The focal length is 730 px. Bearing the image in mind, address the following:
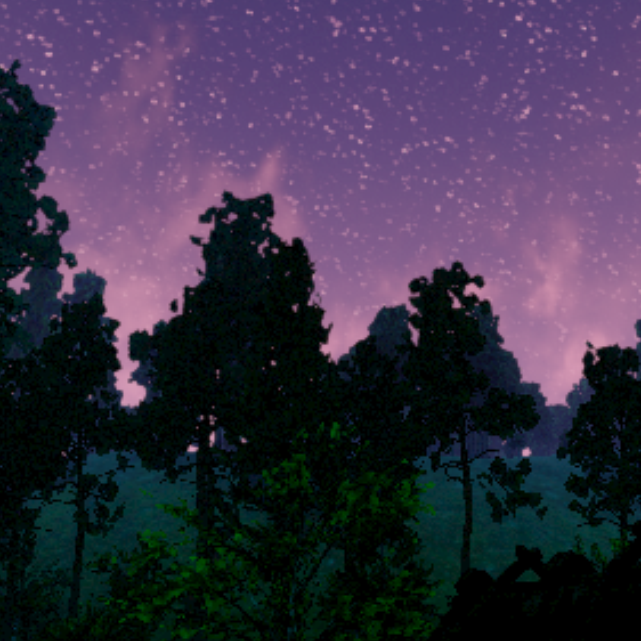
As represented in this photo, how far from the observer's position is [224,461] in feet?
183

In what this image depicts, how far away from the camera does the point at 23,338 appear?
245 feet

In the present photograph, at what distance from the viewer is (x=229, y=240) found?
7159 cm

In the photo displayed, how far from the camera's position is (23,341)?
74757 millimetres

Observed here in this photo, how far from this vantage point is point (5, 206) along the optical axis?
78.0 m

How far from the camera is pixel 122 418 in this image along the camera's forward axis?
183 ft

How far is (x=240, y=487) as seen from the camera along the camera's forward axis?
176ft
